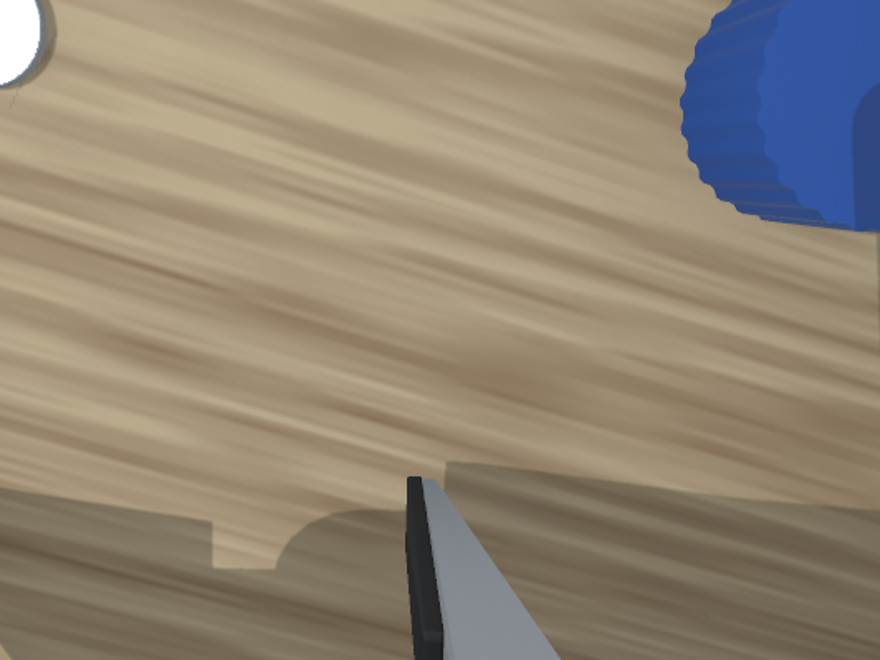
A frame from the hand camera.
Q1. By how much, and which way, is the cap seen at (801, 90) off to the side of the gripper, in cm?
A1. Right: 10.5 centimeters

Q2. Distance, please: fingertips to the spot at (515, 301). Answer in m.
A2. 0.082 meters

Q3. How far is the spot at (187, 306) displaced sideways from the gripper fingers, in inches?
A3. Right: 0.5 inches

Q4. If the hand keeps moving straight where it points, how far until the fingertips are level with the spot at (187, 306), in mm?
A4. 9 millimeters

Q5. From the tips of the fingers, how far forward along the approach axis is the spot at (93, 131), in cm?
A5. 1.0 centimeters

